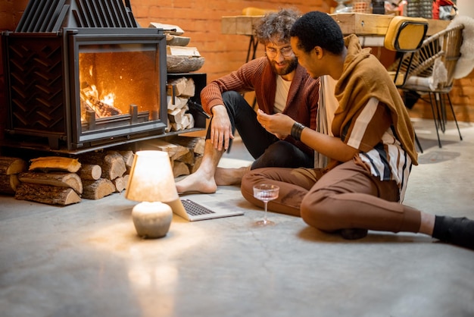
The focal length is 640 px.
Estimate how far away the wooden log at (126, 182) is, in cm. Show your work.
Opposite edges: (127, 174), (124, 189)
Actual size ≈ 7.9 cm
Size in the image = √((127 − 124)² + (189 − 174)²) = 15 px
Depth = focal length × actual size / size in the image = 640 × 7.9 / 15 = 337.1 cm
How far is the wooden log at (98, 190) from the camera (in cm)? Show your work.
Opposite edges: (82, 193), (115, 189)
Actual size ≈ 17.1 cm
Size in the image = √((115 − 82)² + (193 − 189)²) = 33 px
Depth = focal length × actual size / size in the image = 640 × 17.1 / 33 = 331.6 cm
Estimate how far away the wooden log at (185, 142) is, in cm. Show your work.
Opposite edges: (169, 141), (204, 143)
Actual size ≈ 21.4 cm
Size in the image = √((204 − 169)² + (143 − 141)²) = 35 px
Depth = focal length × actual size / size in the image = 640 × 21.4 / 35 = 391.3 cm
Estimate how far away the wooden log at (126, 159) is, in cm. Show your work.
Opposite edges: (120, 151), (128, 170)
Actual size ≈ 11.4 cm
Size in the image = √((128 − 120)² + (170 − 151)²) = 21 px
Depth = focal length × actual size / size in the image = 640 × 11.4 / 21 = 347.4 cm
